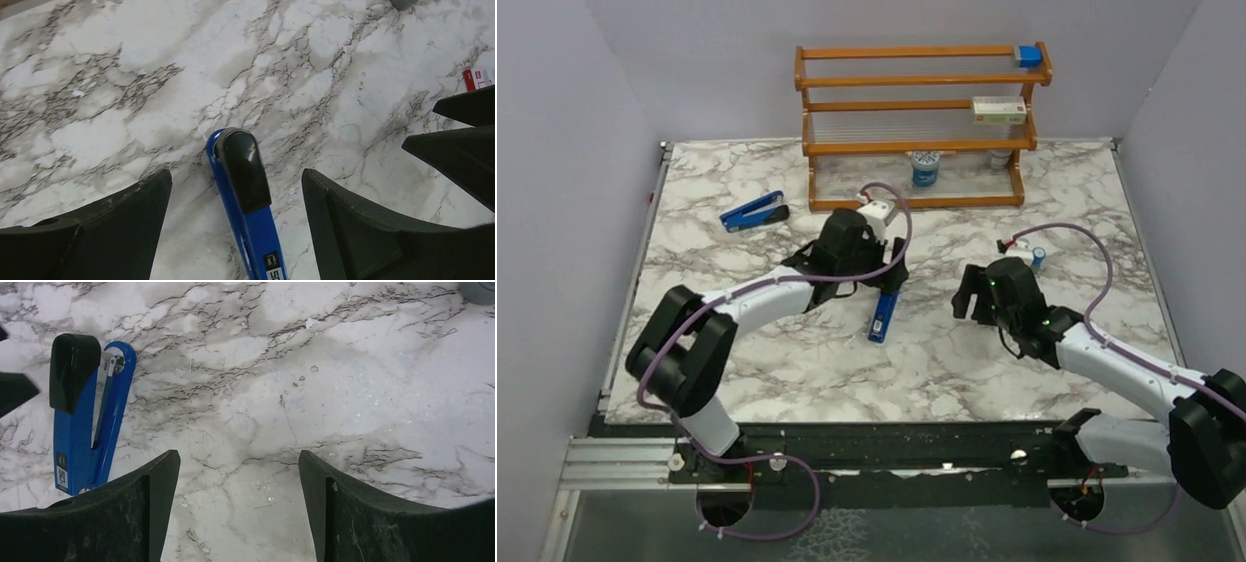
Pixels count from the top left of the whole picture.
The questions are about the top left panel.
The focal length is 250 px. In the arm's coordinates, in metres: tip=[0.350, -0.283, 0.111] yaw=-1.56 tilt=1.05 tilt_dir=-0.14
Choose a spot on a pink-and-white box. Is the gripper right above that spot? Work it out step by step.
Pink-and-white box: pixel (475, 78)
Spot straight below the gripper: (218, 177)
Offset right in the picture: about 0.360 m
Offset up in the picture: about 0.138 m
Picture right, in the arm's axes = (cos(yaw), sin(yaw)) = (cos(-1.56), sin(-1.56)) = (0.011, -1.000)
Picture up, in the arm's axes = (-sin(yaw), cos(yaw)) = (1.000, 0.011)
Move = offset right * picture right + offset up * picture up = 0.360 * (0.011, -1.000) + 0.138 * (1.000, 0.011) = (0.142, -0.358) m
New position = tip + move = (0.350, -0.283) + (0.142, -0.358) = (0.492, -0.641) m
Distance to move = sqrt(0.142^2 + (-0.358)^2) = 0.385 m
Lined up (within 0.02 m)? 0.385 >= 0.02, so no
